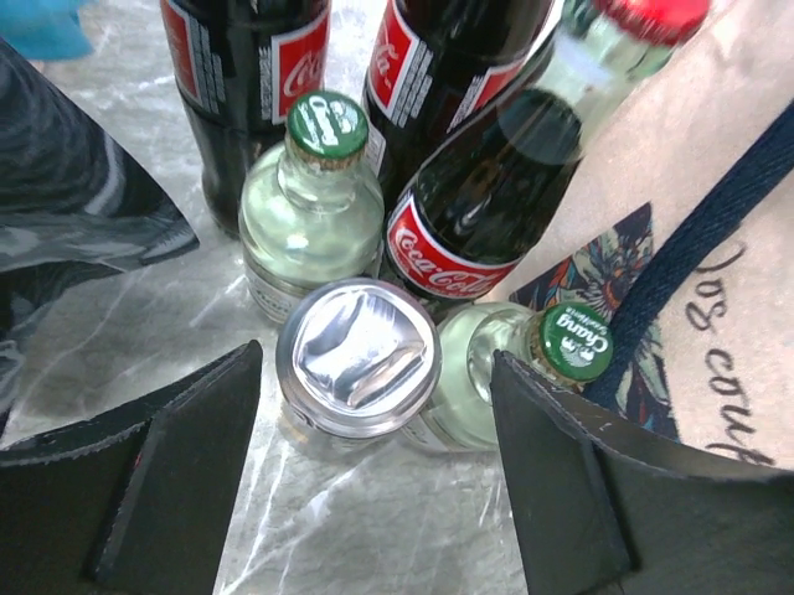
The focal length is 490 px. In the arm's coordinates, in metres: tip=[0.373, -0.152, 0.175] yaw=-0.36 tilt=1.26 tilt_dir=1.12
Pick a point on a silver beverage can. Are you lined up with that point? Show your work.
Silver beverage can: pixel (356, 347)
Where the gripper would land if it went straight down: (368, 365)
Offset right in the picture ≈ -0.004 m
Offset up in the picture ≈ 0.006 m
Picture right, in the arm's axes = (cos(yaw), sin(yaw)) = (cos(-0.36), sin(-0.36)) = (0.936, -0.352)
Picture up, in the arm's axes = (-sin(yaw), cos(yaw)) = (0.352, 0.936)
Move = offset right * picture right + offset up * picture up = -0.004 * (0.936, -0.352) + 0.006 * (0.352, 0.936) = (-0.002, 0.007) m
Goal = tip + move = (0.373, -0.152) + (-0.002, 0.007) = (0.371, -0.145) m
Distance to move = sqrt((-0.002)^2 + 0.007^2) = 0.007 m
Lined up (within 0.02 m)? 0.007 < 0.02, so yes
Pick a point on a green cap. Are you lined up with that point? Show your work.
Green cap: pixel (575, 334)
Where the gripper would land if it went straight down: (368, 365)
Offset right in the picture ≈ 0.063 m
Offset up in the picture ≈ 0.010 m
Picture right, in the arm's axes = (cos(yaw), sin(yaw)) = (cos(-0.36), sin(-0.36)) = (0.936, -0.352)
Picture up, in the arm's axes = (-sin(yaw), cos(yaw)) = (0.352, 0.936)
Move = offset right * picture right + offset up * picture up = 0.063 * (0.936, -0.352) + 0.010 * (0.352, 0.936) = (0.062, -0.013) m
Goal = tip + move = (0.373, -0.152) + (0.062, -0.013) = (0.435, -0.165) m
Distance to move = sqrt(0.062^2 + (-0.013)^2) = 0.063 m
Lined up (within 0.02 m)? 0.063 >= 0.02, so no
